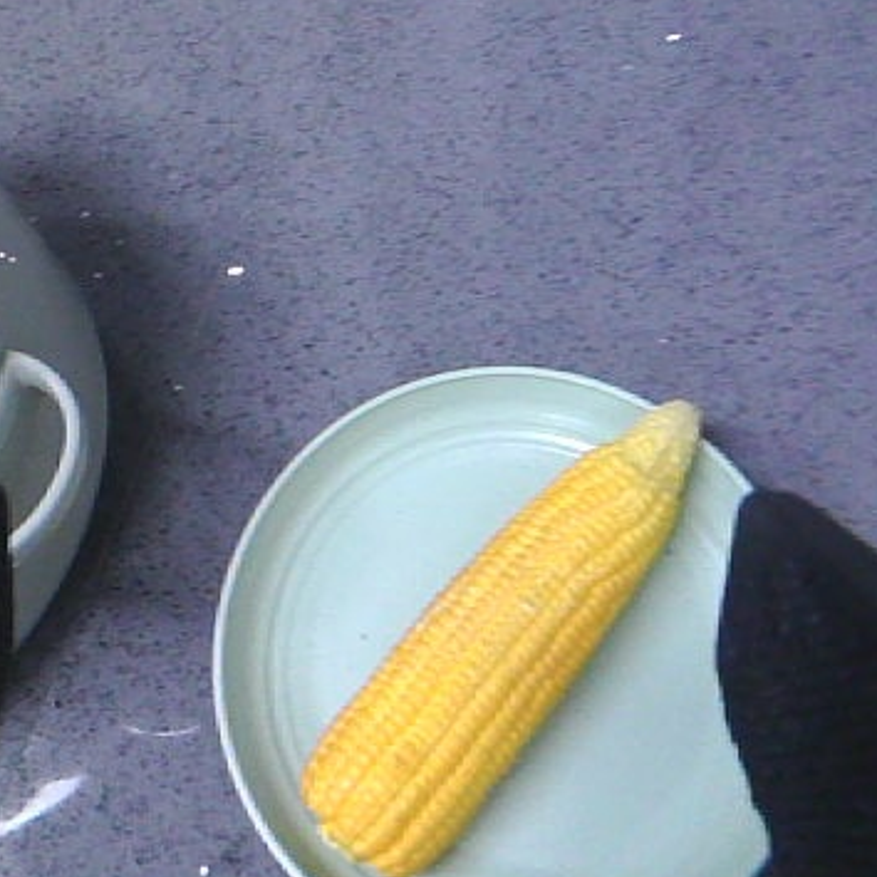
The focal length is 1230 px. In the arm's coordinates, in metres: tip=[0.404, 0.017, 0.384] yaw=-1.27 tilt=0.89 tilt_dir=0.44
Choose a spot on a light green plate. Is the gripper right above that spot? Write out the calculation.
Light green plate: at (620, 806)
Where the gripper would land: (513, 846)
Offset right in the picture ≈ 0.034 m
Offset up in the picture ≈ 0.011 m
Picture right, in the arm's axes = (cos(yaw), sin(yaw)) = (cos(-1.27), sin(-1.27)) = (0.296, -0.955)
Picture up, in the arm's axes = (-sin(yaw), cos(yaw)) = (0.955, 0.296)
Move = offset right × picture right + offset up × picture up = 0.034 × (0.296, -0.955) + 0.011 × (0.955, 0.296) = (0.021, -0.029) m
Goal = tip + move = (0.404, 0.017) + (0.021, -0.029) = (0.425, -0.012) m
Distance to move = √(0.021² + (-0.029)²) = 0.036 m
Lined up (within 0.02 m)? 0.036 ≥ 0.02, so no
